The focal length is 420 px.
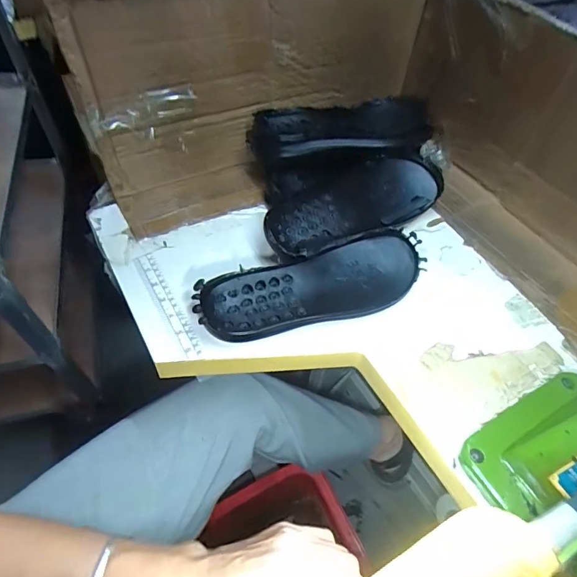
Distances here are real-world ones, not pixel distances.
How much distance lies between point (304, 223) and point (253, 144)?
0.530ft

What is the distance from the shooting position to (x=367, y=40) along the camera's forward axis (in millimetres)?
614

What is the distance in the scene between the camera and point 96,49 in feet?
1.761

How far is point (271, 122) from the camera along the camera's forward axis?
0.633 meters

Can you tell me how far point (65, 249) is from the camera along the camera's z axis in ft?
4.500

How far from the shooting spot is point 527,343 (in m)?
0.502

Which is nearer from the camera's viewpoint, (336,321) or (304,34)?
(336,321)

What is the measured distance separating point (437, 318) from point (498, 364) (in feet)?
0.281

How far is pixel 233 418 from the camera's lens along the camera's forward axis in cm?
57.4

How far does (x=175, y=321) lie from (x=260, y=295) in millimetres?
103

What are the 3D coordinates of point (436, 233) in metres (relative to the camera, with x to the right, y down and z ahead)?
(0.218, -0.081, 0.614)

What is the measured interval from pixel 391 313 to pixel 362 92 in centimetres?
38.8

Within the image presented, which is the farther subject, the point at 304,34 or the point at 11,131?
the point at 11,131

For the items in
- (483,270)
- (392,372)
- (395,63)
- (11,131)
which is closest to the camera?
(392,372)

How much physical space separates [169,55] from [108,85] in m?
0.106

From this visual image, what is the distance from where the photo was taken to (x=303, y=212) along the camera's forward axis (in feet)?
1.824

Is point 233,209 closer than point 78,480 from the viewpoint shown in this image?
No

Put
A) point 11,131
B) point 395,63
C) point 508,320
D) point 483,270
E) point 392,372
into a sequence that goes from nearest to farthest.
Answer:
point 392,372
point 508,320
point 483,270
point 395,63
point 11,131

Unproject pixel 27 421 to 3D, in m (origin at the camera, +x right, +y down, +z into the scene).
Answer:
(-0.624, 0.319, 1.050)

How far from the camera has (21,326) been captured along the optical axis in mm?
772

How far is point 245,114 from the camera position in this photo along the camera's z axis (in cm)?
64.7

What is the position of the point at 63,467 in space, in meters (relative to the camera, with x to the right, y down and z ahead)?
(-0.264, 0.210, 0.513)

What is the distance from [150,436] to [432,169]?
528 millimetres
